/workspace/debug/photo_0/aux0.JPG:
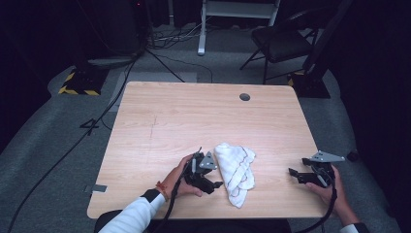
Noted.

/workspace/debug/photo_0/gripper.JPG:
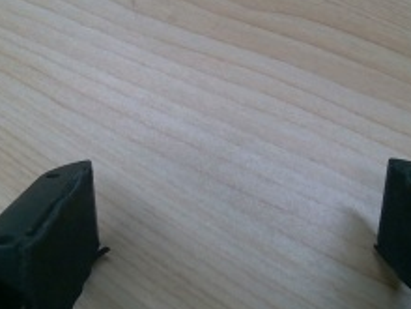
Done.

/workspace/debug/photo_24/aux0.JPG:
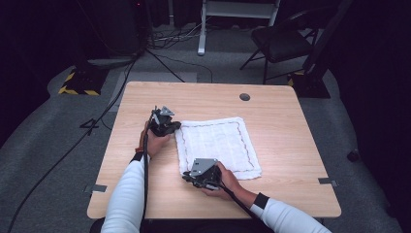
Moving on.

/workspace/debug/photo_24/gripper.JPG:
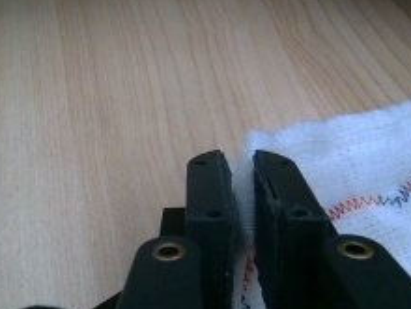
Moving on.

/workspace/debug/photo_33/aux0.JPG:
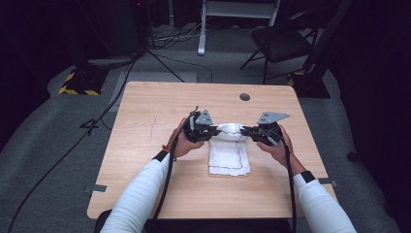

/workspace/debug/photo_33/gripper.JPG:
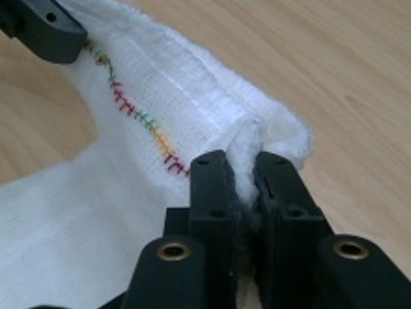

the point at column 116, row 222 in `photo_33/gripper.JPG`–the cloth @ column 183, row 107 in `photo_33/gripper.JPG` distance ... 10cm
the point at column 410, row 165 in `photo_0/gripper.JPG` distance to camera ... 8cm
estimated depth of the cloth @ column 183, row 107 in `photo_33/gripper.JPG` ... 12cm
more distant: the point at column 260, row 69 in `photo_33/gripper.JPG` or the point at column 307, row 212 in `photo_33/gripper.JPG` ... The point at column 260, row 69 in `photo_33/gripper.JPG`
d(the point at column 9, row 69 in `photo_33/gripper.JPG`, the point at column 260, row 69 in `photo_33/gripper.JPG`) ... 17cm
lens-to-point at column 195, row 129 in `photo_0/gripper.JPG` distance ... 12cm
